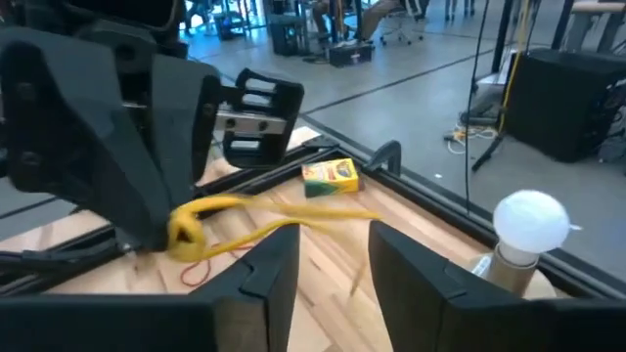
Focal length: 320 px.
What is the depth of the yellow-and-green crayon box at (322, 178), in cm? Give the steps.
Actual span ≈ 9.6 cm
Edge pixels: (304, 181), (357, 174)
Span in pixels = √((357 − 304)² + (181 − 174)²) = 53 px
Depth = focal length × actual span / span in pixels = 320 × 9.6 / 53 = 58.0 cm
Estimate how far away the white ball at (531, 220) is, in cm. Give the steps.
Actual span ≈ 5.5 cm
Edge pixels: (518, 248), (545, 194)
Span in pixels = √((545 − 518)² + (248 − 194)²) = 60 px
Depth = focal length × actual span / span in pixels = 320 × 5.5 / 60 = 29.3 cm
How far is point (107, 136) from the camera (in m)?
0.097
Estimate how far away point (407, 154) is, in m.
2.268
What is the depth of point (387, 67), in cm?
401.5
